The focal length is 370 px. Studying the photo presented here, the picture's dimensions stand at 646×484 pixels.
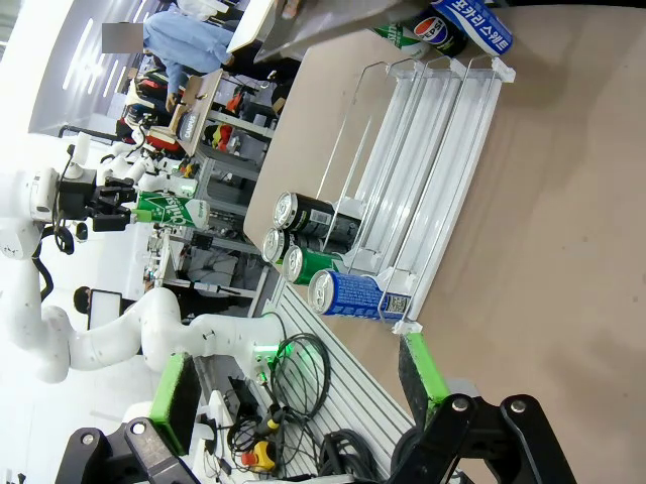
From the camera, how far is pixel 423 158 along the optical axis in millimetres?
512

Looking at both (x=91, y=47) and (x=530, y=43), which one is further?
(x=91, y=47)

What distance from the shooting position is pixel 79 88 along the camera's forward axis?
3771mm

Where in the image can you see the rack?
(424, 172)

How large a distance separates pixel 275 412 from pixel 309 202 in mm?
608

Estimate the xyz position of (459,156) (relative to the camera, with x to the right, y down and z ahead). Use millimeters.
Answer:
(181, -125, 455)

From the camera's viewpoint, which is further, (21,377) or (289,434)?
(21,377)

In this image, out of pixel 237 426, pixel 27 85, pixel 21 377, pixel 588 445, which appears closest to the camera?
pixel 588 445

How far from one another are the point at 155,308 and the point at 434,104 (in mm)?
775

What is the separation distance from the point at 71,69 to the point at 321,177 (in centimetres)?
471.2

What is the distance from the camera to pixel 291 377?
970 mm

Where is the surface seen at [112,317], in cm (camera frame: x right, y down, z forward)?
(-75.0, 23.6, 113.6)

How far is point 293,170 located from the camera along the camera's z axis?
2.858 feet

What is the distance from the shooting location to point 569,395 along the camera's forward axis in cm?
28.6

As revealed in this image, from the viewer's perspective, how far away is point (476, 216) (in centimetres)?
42.7

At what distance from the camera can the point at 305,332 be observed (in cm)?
95.6

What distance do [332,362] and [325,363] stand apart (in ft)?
0.068

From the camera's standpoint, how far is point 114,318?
1138mm
